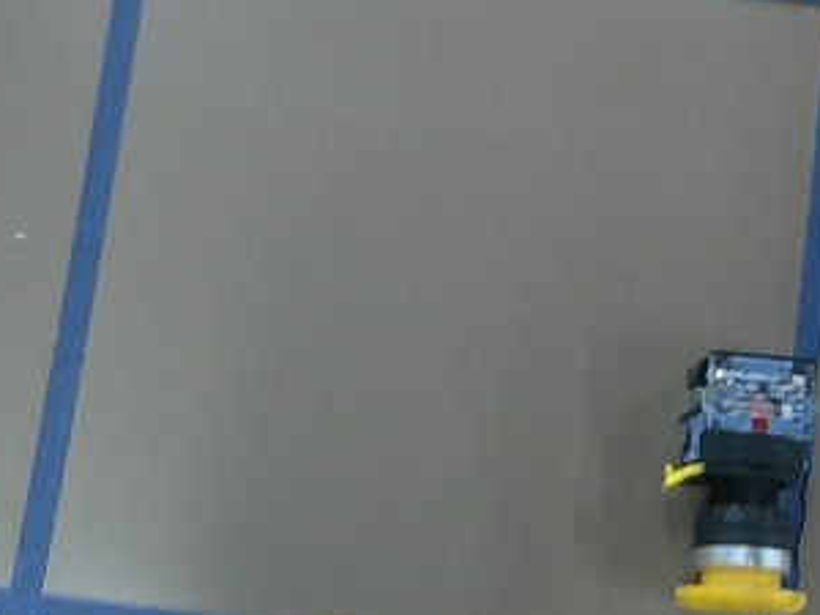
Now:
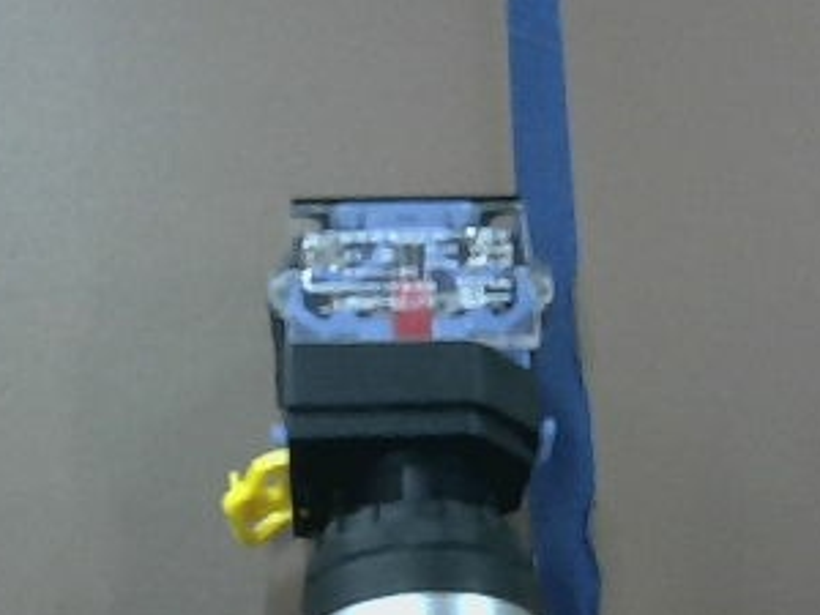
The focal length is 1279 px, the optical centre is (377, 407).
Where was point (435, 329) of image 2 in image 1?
[770, 428]
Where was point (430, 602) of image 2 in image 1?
[752, 549]
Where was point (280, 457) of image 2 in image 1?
[694, 470]
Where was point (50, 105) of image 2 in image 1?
[568, 224]
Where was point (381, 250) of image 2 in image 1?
[750, 383]
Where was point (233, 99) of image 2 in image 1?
[662, 232]
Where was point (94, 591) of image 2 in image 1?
[591, 495]
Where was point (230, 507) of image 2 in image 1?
[667, 484]
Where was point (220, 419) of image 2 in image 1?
[647, 418]
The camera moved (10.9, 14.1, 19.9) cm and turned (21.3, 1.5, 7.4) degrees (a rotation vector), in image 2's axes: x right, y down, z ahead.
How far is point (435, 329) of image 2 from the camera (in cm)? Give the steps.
Same point in image 1: (770, 428)
Lens distortion: small
Corrected for the turn = (770, 428) rotated by (-21.3, -1.5, -7.4) degrees = (792, 872)
Shift in y = 872 − 329 = 543 px
Pixels from centre = 872 − 407 = 465 px
Depth = (focal length × move down − pixels from centre × move ahead) ÷ shift = (1279 × 14.1 − 465 × 19.9) ÷ 543 = (18033.9 − 9253.5) ÷ 543 = 8780.4 ÷ 543 = 16.2 cm
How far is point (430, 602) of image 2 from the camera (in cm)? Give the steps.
Same point in image 1: (752, 549)
Lens distortion: small
Corrected for the turn = (752, 549) rotated by (-21.3, -1.5, -7.4) degrees = (805, 1015)
Shift in y = 1015 − 602 = 413 px
Pixels from centre = 1015 − 407 = 608 px
Depth = (focal length × move down − pixels from centre × move ahead) ÷ shift = (1279 × 14.1 − 608 × 19.9) ÷ 413 = (18033.9 − 12099.2) ÷ 413 = 5934.7 ÷ 413 = 14.4 cm
